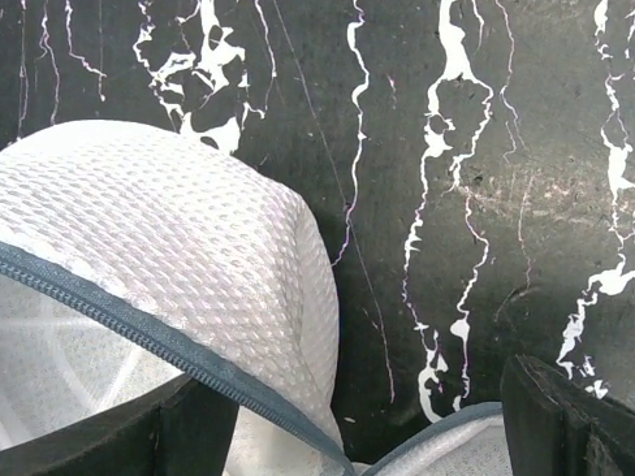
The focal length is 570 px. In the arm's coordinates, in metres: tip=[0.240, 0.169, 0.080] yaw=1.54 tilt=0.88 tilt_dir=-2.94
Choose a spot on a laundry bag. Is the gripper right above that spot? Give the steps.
Laundry bag: pixel (87, 263)
Where the gripper would land: (422, 341)
Error right in the image ≈ -0.038 m
Error up in the image ≈ 0.026 m
Image right, in the arm's axes = (cos(yaw), sin(yaw)) = (cos(1.54), sin(1.54)) = (0.031, 1.000)
Image up, in the arm's axes = (-sin(yaw), cos(yaw)) = (-1.000, 0.031)
Move = error right * image right + error up * image up = -0.038 * (0.031, 1.000) + 0.026 * (-1.000, 0.031) = (-0.027, -0.037) m
New position = tip + move = (0.240, 0.169) + (-0.027, -0.037) = (0.213, 0.132) m
Length of the move = sqrt((-0.027)^2 + (-0.037)^2) = 0.046 m
Lined up (within 0.02 m)? 0.046 >= 0.02, so no
